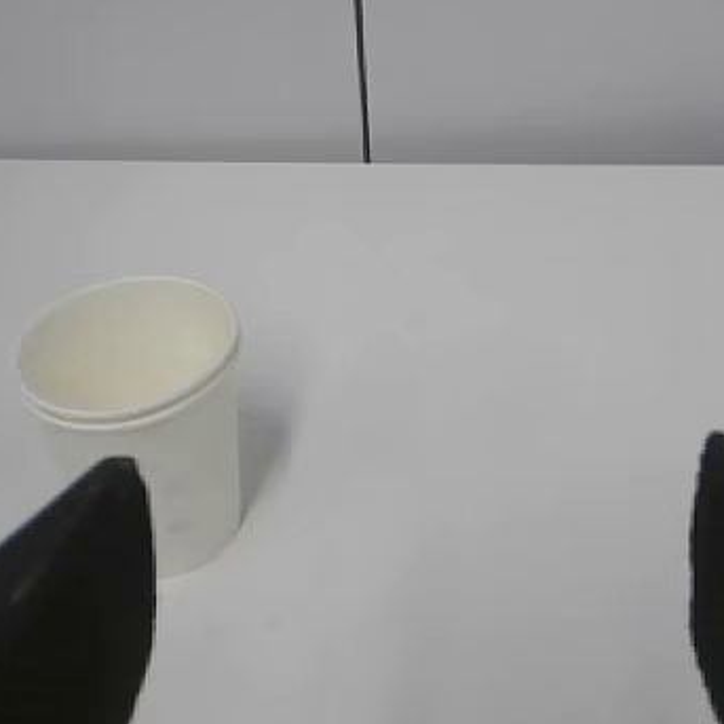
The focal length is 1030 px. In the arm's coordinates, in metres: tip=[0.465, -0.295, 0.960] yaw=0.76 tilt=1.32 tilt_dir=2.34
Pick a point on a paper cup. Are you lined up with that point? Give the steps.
Paper cup: pixel (127, 362)
Going straight down, the gripper lands: below the picture
Error right in the picture ≈ -0.110 m
Error up in the picture ≈ 0.214 m
Picture right, in the arm's axes = (cos(yaw), sin(yaw)) = (cos(0.76), sin(0.76)) = (0.725, 0.689)
Picture up, in the arm's axes = (-sin(yaw), cos(yaw)) = (-0.689, 0.725)
Move = error right × picture right + error up × picture up = -0.110 × (0.725, 0.689) + 0.214 × (-0.689, 0.725) = (-0.227, 0.079) m
Goal = tip + move = (0.465, -0.295) + (-0.227, 0.079) = (0.238, -0.216) m
Distance to move = √((-0.227)² + 0.079²) = 0.240 m
Lined up (within 0.02 m)? 0.240 ≥ 0.02, so no
